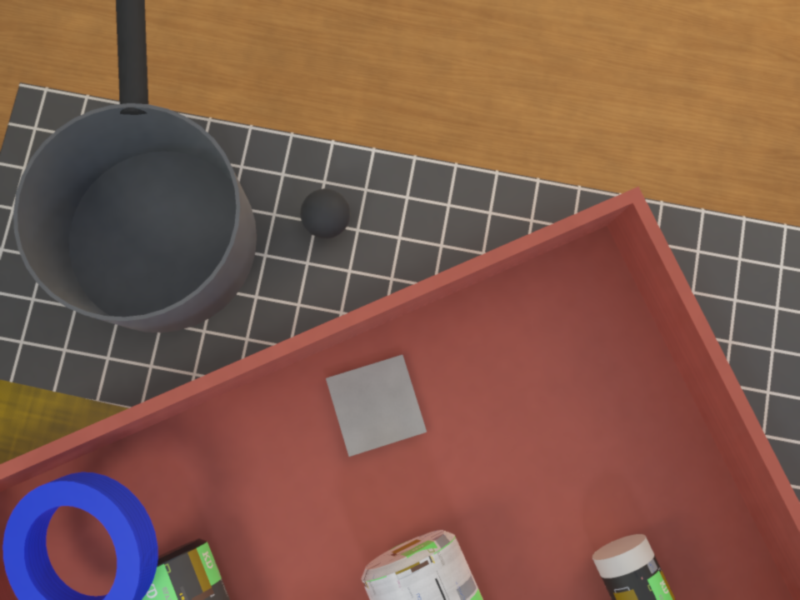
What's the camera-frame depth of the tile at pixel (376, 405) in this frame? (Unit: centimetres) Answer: 65.0
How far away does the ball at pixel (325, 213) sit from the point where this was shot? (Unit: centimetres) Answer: 64.2
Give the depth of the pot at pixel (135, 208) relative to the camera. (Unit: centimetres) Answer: 67.8
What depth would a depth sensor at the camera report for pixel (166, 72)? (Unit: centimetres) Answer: 149.4
